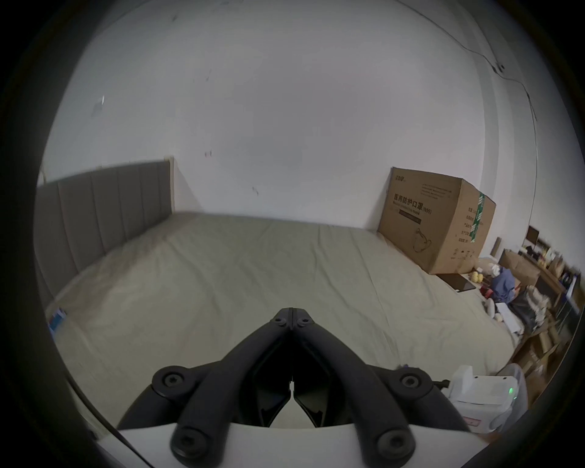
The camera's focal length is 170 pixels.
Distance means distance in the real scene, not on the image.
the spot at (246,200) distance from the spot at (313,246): 56 cm
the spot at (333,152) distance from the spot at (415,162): 69 cm
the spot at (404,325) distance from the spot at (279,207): 94 cm
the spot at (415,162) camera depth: 104 cm
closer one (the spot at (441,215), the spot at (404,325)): the spot at (404,325)
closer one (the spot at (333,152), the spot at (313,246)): the spot at (313,246)
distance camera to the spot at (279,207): 111 cm
